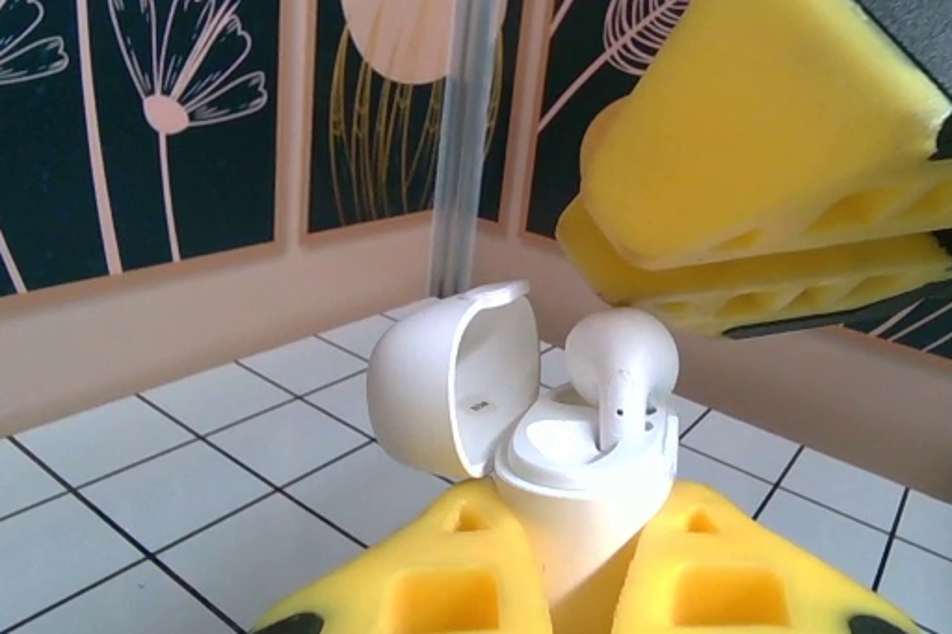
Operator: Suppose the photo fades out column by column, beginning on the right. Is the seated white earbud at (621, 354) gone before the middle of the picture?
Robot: yes
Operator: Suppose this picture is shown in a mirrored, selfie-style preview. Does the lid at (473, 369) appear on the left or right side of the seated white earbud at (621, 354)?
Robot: right
